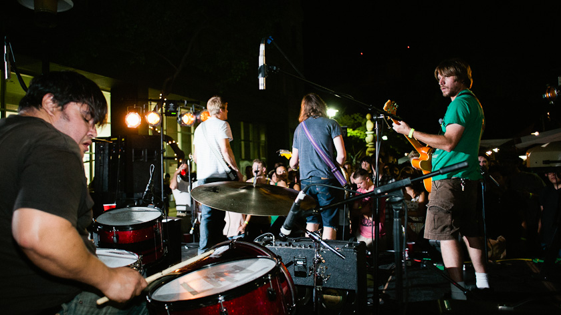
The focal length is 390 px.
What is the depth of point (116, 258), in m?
2.962
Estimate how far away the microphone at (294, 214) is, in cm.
215.4
